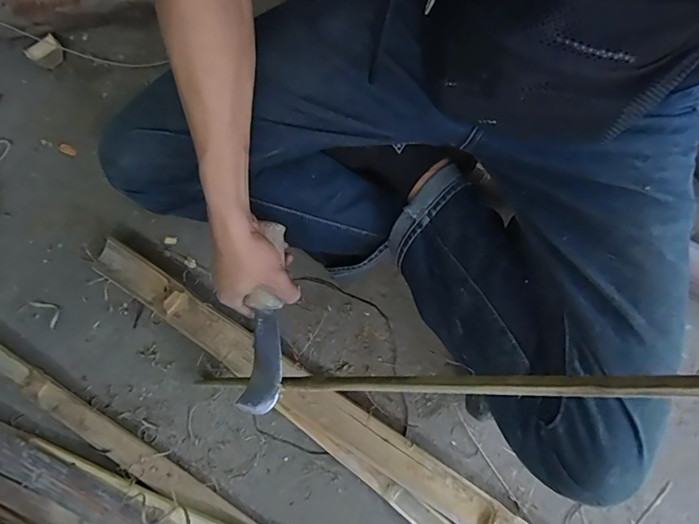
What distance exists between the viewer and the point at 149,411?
0.62m

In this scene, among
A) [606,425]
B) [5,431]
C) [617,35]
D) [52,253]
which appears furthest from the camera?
[52,253]

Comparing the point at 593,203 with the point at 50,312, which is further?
the point at 50,312

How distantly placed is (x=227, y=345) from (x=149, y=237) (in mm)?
210

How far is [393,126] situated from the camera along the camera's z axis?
1.552ft

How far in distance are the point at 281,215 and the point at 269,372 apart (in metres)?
0.19

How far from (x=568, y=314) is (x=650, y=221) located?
11.2 cm

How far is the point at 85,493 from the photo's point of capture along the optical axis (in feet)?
1.88

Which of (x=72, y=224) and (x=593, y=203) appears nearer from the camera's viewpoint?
(x=593, y=203)

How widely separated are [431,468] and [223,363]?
32.4 centimetres

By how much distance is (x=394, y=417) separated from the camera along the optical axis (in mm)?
631

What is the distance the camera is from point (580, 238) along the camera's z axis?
44.2 cm

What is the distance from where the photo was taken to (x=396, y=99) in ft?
1.50

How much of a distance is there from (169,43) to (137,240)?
1.249ft

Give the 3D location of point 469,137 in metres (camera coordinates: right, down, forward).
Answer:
(0.123, -0.129, 0.464)

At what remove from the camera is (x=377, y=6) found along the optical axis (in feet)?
1.45

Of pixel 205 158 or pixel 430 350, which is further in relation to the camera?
pixel 430 350

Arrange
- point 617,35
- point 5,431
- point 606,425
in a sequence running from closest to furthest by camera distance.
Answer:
point 617,35 → point 606,425 → point 5,431

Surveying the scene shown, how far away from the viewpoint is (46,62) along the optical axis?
67.4 cm

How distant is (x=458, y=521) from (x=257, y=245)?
461 mm

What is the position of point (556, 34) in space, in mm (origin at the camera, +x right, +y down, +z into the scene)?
(152, -169, 336)

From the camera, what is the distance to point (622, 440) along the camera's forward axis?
0.42 m

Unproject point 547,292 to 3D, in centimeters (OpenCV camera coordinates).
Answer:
(20.2, 3.1, 46.7)
